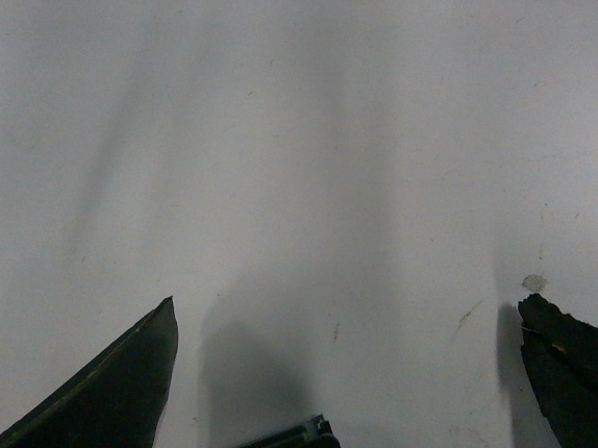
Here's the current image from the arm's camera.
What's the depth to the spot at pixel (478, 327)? 9.9 cm.
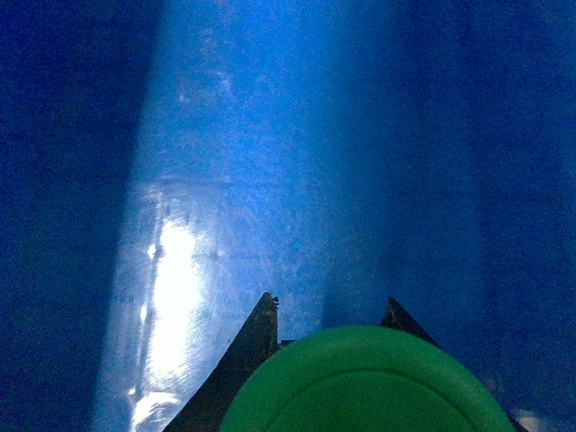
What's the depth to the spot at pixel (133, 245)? 16.6 cm.
